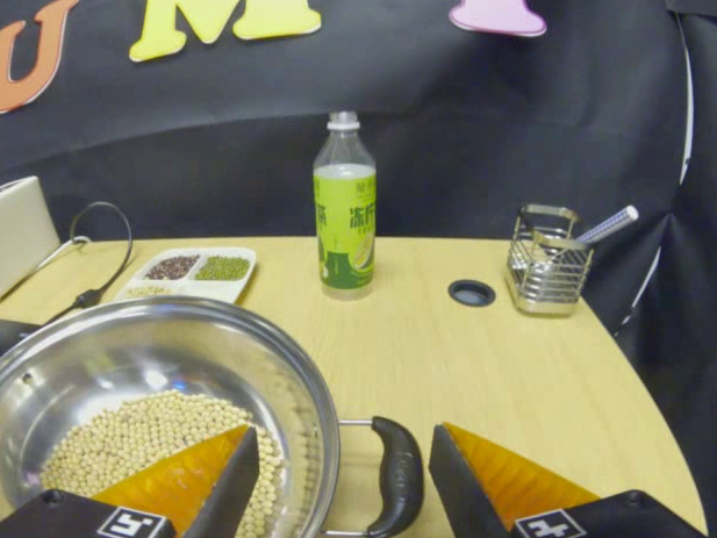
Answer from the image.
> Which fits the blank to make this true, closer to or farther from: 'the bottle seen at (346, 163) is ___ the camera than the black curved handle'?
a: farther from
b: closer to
a
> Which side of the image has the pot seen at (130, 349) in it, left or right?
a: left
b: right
a
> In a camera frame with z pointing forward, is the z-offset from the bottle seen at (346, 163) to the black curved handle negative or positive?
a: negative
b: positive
a
